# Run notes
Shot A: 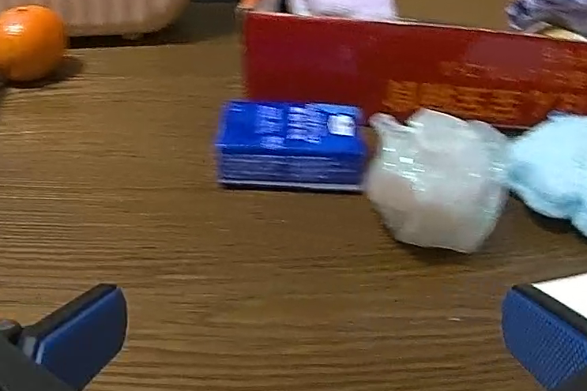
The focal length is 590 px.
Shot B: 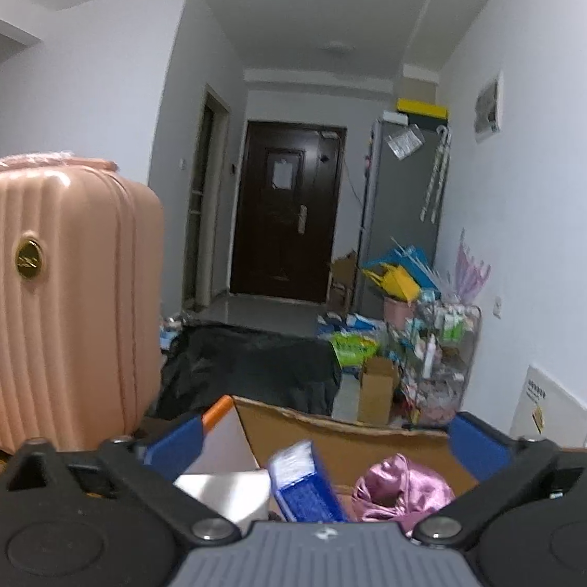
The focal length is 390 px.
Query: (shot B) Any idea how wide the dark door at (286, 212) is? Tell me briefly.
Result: Close to 45.1 inches.
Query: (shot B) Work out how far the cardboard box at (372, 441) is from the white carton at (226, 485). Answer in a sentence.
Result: The distance is about 6.1 inches.
